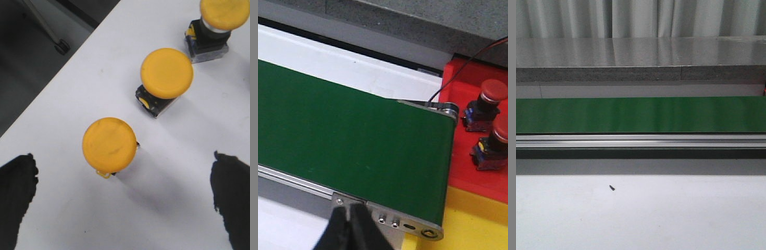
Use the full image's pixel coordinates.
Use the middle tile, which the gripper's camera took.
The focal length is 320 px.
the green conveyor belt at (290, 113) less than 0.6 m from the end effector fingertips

yes

